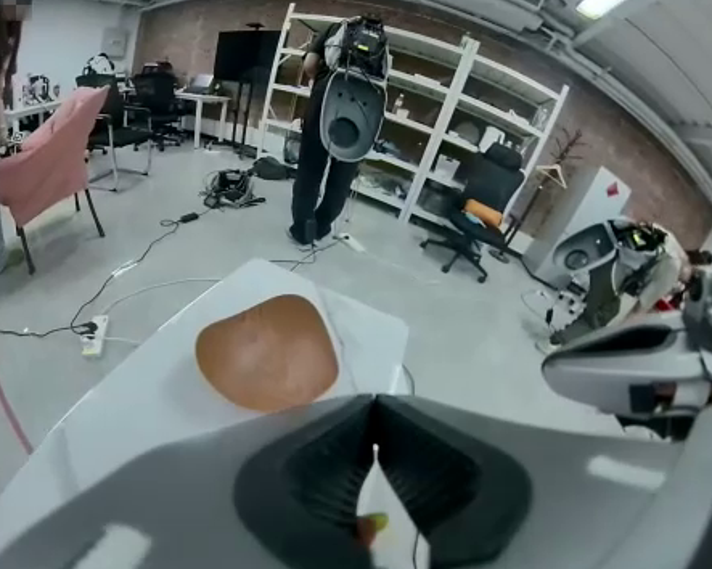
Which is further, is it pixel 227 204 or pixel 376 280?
pixel 227 204

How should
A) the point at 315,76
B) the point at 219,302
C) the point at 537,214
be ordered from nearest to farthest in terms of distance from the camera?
1. the point at 219,302
2. the point at 315,76
3. the point at 537,214

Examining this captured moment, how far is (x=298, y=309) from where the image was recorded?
0.48 meters

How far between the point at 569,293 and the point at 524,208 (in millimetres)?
1212

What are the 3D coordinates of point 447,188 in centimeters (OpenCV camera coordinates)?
(100.7, -106.0, 244.9)

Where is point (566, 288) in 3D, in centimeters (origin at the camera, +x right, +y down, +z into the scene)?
(264.1, 7.4, 243.6)

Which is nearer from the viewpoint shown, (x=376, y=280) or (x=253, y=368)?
(x=253, y=368)

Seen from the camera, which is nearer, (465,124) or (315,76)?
(315,76)

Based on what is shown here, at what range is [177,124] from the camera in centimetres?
317.0

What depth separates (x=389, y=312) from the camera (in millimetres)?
1334

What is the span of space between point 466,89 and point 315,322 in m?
3.12

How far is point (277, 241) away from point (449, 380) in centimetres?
131.4

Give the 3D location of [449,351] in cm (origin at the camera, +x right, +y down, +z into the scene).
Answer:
(49.5, 36.1, 122.0)

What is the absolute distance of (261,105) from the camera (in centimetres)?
276.9

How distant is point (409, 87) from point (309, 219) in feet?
7.21

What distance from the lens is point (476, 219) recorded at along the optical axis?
5.946 ft

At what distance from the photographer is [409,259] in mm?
1889

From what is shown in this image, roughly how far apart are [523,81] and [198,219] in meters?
2.99

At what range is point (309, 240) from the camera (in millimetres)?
1522

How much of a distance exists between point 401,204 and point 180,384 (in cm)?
250.5

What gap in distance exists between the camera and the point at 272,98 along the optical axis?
8.646 feet

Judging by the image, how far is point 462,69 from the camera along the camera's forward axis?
63.62 inches

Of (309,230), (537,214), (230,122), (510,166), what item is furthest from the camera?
(230,122)
